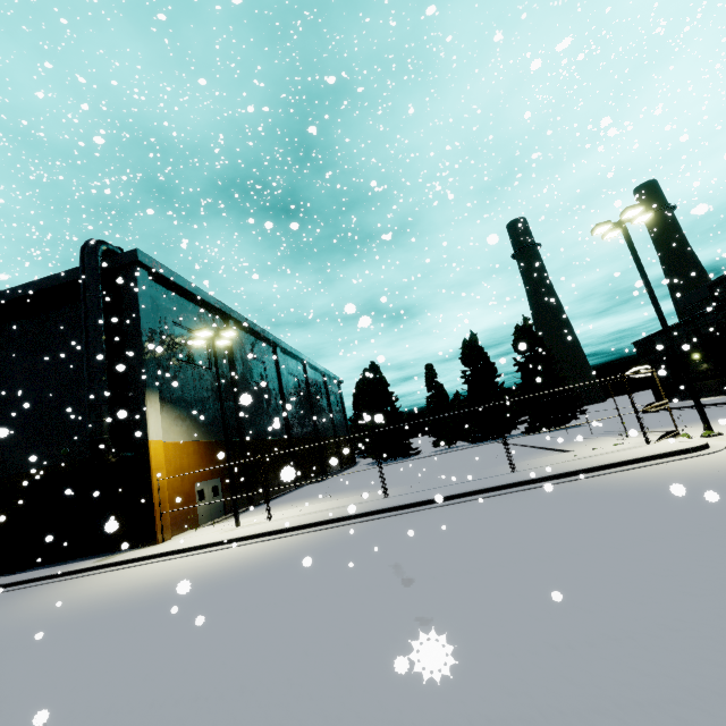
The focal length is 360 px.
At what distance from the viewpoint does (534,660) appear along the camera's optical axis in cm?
397

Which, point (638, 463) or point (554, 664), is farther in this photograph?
point (638, 463)

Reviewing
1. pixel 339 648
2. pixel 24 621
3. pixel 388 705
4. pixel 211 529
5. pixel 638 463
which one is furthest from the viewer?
pixel 211 529

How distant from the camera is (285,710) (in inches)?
160

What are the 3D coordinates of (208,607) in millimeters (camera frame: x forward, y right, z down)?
(7984, -3406, 5377)

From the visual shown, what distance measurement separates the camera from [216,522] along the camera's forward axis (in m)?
22.1

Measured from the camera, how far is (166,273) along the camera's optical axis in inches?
883

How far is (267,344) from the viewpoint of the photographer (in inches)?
1523

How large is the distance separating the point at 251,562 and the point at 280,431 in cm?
2593

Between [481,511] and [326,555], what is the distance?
4862 mm

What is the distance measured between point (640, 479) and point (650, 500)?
104 inches

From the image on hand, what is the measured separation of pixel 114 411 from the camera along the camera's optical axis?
19656 millimetres

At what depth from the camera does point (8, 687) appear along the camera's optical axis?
6188 mm

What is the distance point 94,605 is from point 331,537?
685cm

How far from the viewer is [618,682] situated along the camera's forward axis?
3.43 meters

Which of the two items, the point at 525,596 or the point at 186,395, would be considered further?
the point at 186,395

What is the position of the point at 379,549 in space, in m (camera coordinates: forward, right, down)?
(9.48, 0.43, 4.88)

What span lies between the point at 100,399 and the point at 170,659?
15680 mm

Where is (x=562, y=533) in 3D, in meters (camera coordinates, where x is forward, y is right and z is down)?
(7.68, 4.21, 3.61)

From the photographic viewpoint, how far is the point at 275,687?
178 inches

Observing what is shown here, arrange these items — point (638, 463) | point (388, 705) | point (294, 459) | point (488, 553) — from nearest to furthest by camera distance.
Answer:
point (388, 705), point (488, 553), point (638, 463), point (294, 459)

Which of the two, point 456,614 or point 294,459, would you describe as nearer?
point 456,614

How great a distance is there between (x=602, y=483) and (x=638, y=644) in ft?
28.3
